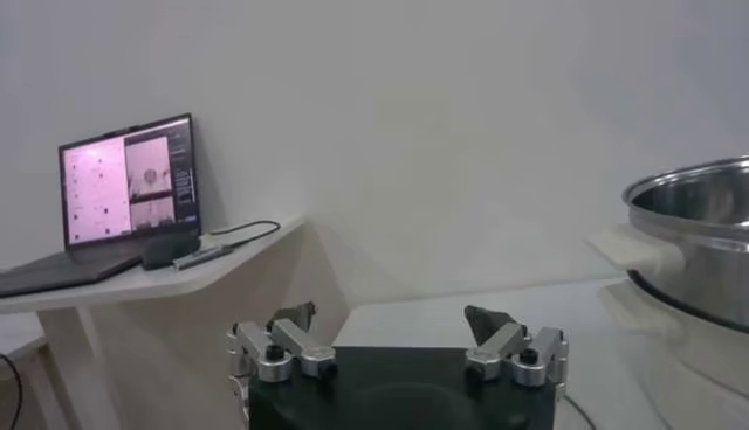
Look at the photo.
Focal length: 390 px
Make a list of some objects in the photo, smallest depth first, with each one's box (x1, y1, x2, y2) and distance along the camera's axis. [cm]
silver metal pot: [607, 157, 749, 333]; 27.8 cm
white electric cooker: [589, 155, 749, 429]; 29.1 cm
black computer mouse: [142, 233, 200, 270]; 59.0 cm
black laptop: [0, 115, 200, 297]; 88.8 cm

